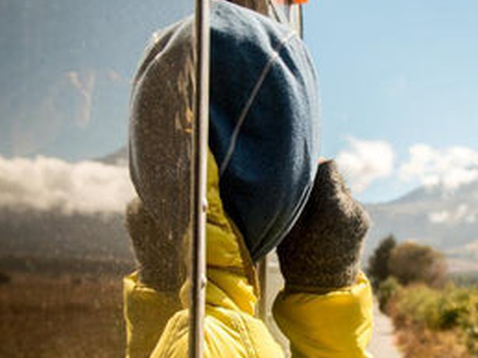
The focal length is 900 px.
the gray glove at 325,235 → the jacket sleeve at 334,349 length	12.6 centimeters
